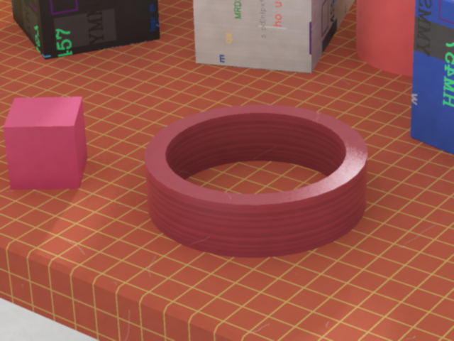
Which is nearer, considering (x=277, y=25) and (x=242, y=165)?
(x=242, y=165)

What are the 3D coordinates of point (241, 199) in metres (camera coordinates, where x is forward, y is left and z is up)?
(0.515, -0.006, -0.011)

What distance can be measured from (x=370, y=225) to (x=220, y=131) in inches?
3.40

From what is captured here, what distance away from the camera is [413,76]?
0.597 metres

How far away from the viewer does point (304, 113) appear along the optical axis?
22.98 inches

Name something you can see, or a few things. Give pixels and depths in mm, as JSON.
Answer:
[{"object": "cube", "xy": [45, 143], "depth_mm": 568}]

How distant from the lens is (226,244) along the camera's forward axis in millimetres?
521

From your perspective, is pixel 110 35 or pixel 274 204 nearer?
pixel 274 204

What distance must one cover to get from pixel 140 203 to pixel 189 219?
1.83 inches

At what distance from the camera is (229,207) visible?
1.682ft

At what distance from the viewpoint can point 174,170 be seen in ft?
1.877

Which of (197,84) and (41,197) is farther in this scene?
(197,84)

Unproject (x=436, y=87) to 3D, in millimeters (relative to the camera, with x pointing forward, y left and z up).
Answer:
(589, -94, 37)

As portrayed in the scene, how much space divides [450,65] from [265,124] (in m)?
0.085

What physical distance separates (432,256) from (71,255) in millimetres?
144

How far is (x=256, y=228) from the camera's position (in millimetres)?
515

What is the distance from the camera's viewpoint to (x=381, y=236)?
21.01 inches

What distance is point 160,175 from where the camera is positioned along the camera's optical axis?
0.535 m
